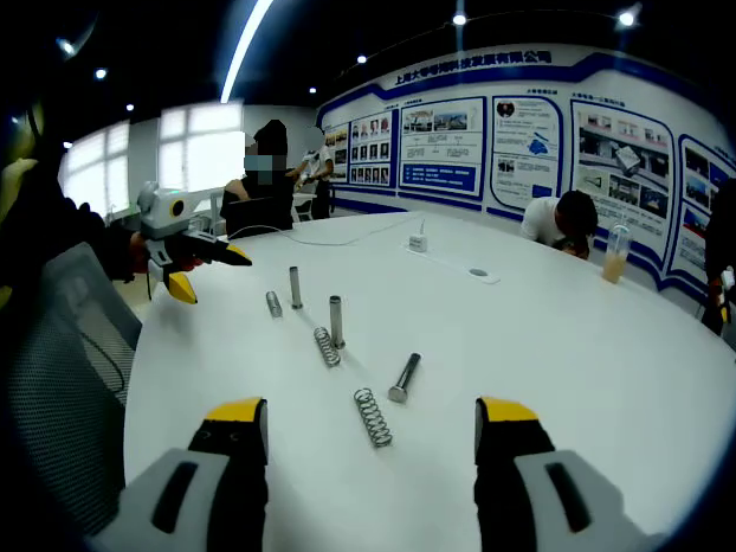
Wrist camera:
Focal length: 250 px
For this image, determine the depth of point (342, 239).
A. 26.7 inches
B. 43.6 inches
A
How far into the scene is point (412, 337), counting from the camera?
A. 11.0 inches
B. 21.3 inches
A
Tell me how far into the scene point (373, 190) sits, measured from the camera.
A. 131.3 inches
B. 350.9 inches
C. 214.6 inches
A
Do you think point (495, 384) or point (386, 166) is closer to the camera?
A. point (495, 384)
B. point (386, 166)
A
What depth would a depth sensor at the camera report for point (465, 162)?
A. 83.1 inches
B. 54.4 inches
A
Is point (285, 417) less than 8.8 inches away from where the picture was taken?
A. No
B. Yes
B
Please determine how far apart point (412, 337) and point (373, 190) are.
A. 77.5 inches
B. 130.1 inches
B
